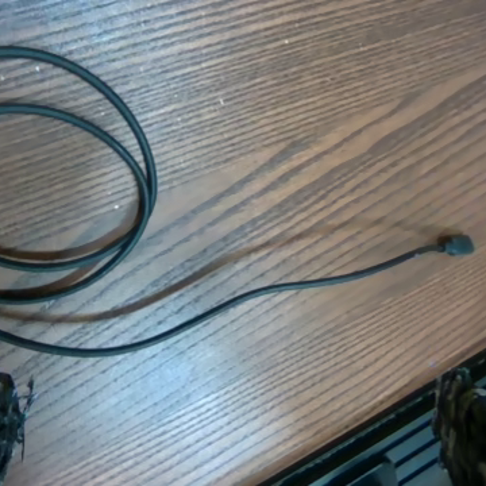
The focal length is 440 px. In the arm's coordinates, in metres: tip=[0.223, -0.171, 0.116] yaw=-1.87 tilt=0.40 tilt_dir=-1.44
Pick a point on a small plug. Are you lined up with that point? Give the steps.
Small plug: at (456, 243)
Going straight down, the gripper lands at: (138, 243)
Gap right in the image ≈ 0.199 m
Gap up in the image ≈ -0.019 m
Image right, in the arm's axes = (cos(yaw), sin(yaw)) = (cos(-1.87), sin(-1.87)) = (-0.295, -0.956)
Image up, in the arm's axes = (-sin(yaw), cos(yaw)) = (0.956, -0.295)
Move = gap right × image right + gap up × image up = 0.199 × (-0.295, -0.956) + (-0.019) × (0.956, -0.295) = (-0.077, -0.185) m
Target = tip + move = (0.223, -0.171) + (-0.077, -0.185) = (0.146, -0.356) m
Length of the move = √((-0.077)² + (-0.185)²) = 0.200 m
Lined up (within 0.02 m)? 0.200 ≥ 0.02, so no
